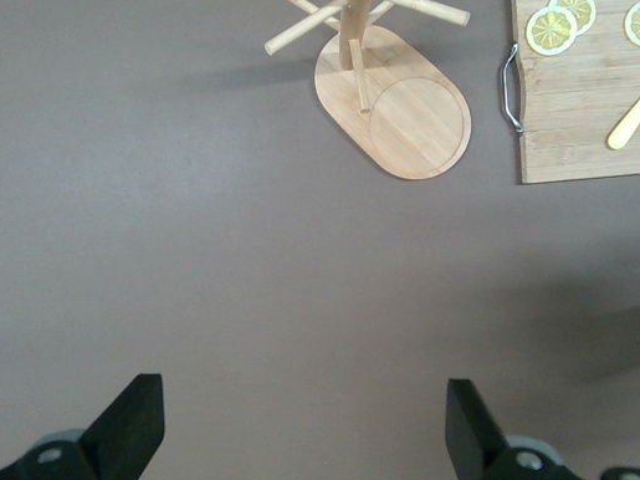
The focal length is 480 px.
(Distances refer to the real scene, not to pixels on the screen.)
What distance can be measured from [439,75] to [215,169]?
0.307 m

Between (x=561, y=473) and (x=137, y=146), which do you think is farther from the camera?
(x=137, y=146)

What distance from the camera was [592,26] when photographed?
569 millimetres

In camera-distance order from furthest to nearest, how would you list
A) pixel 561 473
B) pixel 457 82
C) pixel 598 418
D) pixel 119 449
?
pixel 598 418 → pixel 457 82 → pixel 119 449 → pixel 561 473

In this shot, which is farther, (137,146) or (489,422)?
(137,146)

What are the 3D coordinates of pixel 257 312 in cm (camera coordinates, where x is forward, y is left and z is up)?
(64.0, 8.1, -9.5)

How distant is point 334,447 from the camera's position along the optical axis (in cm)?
65.9

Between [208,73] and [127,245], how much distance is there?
0.803 feet

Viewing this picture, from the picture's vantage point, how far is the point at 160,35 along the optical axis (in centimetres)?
60.4

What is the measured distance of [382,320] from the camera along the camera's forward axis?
2.090 feet

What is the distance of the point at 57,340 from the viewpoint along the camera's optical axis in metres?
0.651

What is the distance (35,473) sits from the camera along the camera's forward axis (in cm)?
10.6

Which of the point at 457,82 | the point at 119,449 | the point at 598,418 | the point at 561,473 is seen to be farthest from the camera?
the point at 598,418

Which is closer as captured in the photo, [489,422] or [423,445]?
[489,422]

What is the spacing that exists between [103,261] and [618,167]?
0.672 metres

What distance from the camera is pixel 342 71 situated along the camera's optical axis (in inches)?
23.27

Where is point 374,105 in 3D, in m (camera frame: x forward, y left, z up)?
(0.595, -0.068, 0.169)

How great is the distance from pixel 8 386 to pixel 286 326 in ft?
1.255

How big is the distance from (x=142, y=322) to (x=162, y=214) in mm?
146

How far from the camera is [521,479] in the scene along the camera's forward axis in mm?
101

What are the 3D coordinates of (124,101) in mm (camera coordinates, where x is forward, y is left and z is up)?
(614, 249, 177)

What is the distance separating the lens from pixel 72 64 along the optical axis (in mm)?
611

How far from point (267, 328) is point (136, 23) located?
42.6cm
